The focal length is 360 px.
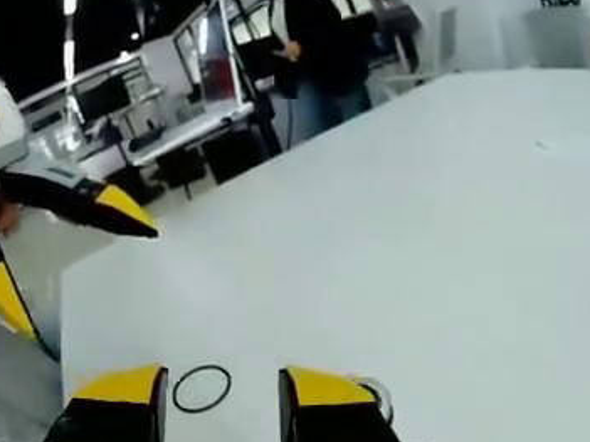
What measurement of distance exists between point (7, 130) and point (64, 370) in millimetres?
223

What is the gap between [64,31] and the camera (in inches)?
119.92

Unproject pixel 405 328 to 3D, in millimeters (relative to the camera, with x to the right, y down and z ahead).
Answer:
(77, 72, 225)

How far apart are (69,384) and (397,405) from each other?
0.857 ft

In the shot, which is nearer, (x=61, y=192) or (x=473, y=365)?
(x=473, y=365)

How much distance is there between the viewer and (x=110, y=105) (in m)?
3.034

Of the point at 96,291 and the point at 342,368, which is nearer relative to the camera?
the point at 342,368

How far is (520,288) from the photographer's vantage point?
21.6 cm

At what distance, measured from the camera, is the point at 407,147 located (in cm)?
53.9

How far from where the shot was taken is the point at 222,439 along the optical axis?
0.589ft

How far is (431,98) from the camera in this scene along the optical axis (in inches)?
31.27

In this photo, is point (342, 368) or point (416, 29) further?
point (416, 29)

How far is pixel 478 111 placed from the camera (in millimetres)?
594

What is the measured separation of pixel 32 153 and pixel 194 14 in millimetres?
4669

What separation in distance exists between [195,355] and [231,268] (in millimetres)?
124

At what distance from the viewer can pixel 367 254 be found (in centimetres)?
31.9

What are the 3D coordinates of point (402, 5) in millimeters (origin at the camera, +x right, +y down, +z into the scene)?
(813, -1428, 2048)

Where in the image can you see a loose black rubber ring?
(200, 390)
